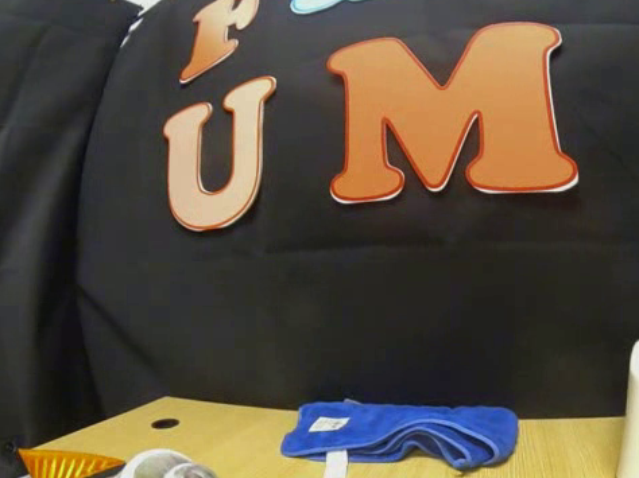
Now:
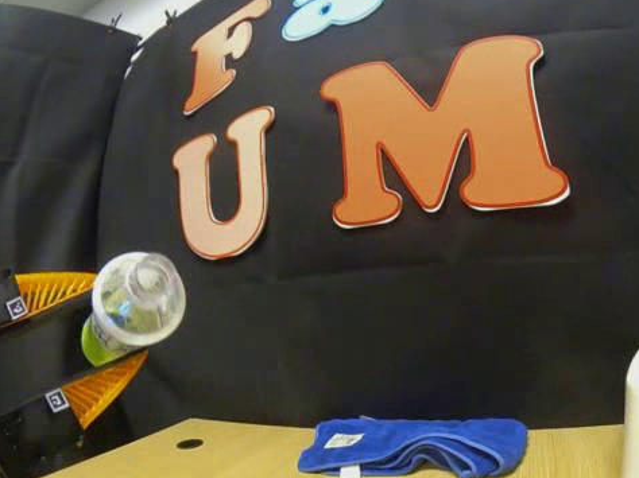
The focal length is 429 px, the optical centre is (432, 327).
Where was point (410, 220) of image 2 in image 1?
[412, 198]
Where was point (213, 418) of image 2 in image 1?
[190, 396]
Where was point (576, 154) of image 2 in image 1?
[586, 143]
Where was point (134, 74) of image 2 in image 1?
[131, 42]
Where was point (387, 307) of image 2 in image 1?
[381, 287]
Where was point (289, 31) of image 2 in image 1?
[298, 4]
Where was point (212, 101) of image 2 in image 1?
[210, 70]
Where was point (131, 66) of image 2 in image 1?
[129, 35]
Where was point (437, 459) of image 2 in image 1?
[428, 446]
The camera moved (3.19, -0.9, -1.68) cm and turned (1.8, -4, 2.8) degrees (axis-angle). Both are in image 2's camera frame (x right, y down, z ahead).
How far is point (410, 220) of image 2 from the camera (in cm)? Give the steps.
Same point in image 1: (412, 198)
Lens distortion: too large to triangulate
Depth ≈ 57.8 cm
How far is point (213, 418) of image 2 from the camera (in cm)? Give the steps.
Same point in image 1: (190, 396)
Lens distortion: too large to triangulate
Depth ≈ 77.3 cm
